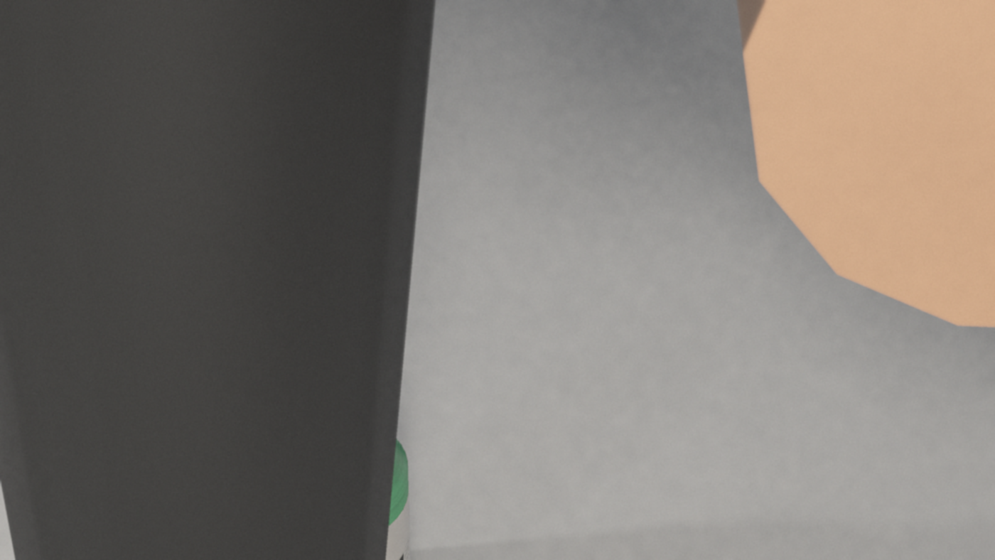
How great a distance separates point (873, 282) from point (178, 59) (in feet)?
0.377

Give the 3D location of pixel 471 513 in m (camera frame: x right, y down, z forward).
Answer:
(-0.012, 0.105, 0.694)

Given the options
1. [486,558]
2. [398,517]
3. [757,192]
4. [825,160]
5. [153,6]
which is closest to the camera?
[153,6]

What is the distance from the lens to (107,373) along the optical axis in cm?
25.6

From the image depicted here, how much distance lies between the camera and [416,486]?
0.704 meters

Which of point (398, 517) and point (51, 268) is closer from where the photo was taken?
point (51, 268)

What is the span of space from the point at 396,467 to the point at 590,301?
0.234 m

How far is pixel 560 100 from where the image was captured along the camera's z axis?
0.919m

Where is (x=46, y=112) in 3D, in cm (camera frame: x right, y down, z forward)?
(-6.4, -2.4, 22.0)

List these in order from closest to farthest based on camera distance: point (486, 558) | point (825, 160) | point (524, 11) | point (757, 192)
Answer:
point (825, 160), point (486, 558), point (757, 192), point (524, 11)

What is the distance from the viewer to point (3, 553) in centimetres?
67.1

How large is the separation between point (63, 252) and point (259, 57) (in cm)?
4.9

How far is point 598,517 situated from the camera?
2.276 ft

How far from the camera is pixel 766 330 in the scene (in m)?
0.782

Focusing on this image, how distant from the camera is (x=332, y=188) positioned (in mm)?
242

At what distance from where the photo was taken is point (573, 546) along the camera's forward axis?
26.84 inches

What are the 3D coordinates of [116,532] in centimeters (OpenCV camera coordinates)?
(-7.1, 4.7, 28.6)

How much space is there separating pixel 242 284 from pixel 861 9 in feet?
0.339

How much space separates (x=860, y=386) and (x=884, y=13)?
56.3 cm

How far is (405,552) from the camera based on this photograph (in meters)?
0.617

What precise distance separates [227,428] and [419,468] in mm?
449

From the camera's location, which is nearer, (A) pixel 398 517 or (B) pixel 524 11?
(A) pixel 398 517
